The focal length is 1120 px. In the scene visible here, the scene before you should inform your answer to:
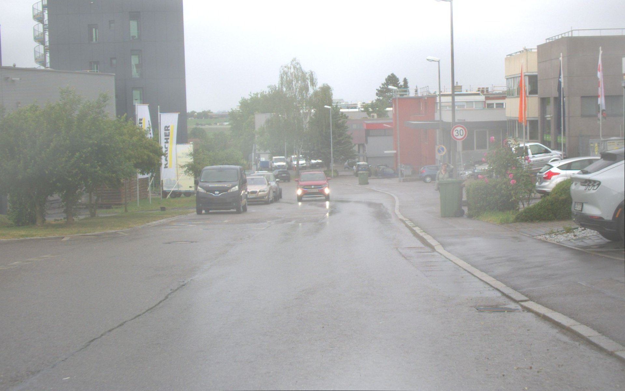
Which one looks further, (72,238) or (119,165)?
(119,165)

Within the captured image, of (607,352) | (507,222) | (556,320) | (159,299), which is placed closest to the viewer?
(607,352)

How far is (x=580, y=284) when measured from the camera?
1298cm

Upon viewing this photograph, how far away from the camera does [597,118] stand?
217 ft

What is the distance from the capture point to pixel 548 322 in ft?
35.9

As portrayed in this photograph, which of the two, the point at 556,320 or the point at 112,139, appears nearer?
the point at 556,320

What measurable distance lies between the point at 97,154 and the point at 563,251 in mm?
16556

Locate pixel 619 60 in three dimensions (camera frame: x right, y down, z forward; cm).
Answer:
(1829, -772, 6594)

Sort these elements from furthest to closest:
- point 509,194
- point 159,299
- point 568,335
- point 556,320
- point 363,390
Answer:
point 509,194
point 159,299
point 556,320
point 568,335
point 363,390

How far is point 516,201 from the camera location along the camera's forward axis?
30695mm

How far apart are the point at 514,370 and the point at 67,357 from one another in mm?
3614

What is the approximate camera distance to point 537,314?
11.6m

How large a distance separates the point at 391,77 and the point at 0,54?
22.9 m

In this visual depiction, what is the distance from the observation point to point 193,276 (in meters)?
16.1

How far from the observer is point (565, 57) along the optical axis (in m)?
70.0

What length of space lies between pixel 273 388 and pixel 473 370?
1549mm

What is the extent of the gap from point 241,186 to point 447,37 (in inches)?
369

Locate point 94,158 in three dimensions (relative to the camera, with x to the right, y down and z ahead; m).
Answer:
(-5.94, -0.91, 30.73)

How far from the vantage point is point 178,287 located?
14.7 metres

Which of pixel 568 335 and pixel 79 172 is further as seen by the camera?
pixel 79 172

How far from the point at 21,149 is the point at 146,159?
23.3ft

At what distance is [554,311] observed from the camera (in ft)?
37.3

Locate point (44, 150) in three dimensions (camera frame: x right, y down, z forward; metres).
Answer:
(-7.25, -1.13, 30.39)
